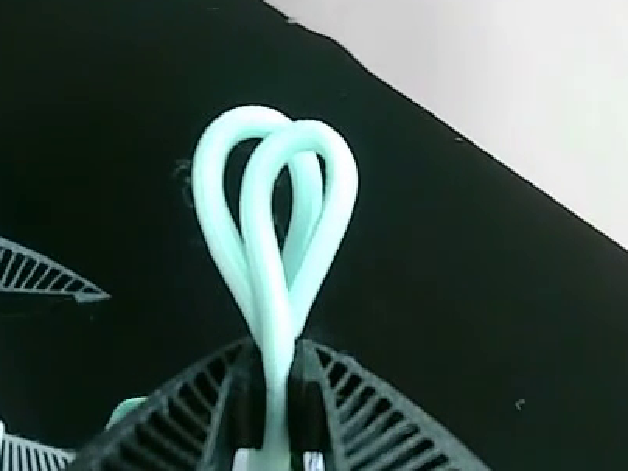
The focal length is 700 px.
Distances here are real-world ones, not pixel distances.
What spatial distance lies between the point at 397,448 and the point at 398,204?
461 mm

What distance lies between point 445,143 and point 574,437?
0.850ft

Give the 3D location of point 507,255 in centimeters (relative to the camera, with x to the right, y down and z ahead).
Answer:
(14.7, 1.5, 53.7)

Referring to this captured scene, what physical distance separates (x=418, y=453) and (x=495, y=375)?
39.1 centimetres

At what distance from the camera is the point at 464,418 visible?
447 millimetres

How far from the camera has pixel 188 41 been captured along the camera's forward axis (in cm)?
61.5

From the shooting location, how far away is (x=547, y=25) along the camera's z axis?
0.497 metres

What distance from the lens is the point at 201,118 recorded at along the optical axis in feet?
1.876

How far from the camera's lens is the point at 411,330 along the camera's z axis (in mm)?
483

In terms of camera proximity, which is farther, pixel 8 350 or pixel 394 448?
pixel 8 350

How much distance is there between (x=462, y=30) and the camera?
20.75 inches

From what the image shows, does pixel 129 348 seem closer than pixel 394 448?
No

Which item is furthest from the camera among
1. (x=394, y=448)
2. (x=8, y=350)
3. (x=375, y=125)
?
(x=375, y=125)

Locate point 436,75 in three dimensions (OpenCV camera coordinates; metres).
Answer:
(0.095, -0.125, 0.553)

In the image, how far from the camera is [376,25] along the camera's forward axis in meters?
0.556

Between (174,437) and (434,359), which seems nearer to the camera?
(174,437)

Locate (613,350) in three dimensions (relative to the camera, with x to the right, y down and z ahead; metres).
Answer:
(0.209, 0.081, 0.498)

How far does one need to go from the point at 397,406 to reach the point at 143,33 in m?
0.575

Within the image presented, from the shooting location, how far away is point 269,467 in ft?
0.445

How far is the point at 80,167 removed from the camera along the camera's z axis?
1.725 feet

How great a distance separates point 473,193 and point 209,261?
0.727ft

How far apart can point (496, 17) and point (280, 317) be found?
438 millimetres

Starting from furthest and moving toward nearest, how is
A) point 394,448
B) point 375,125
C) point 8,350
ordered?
point 375,125 > point 8,350 > point 394,448
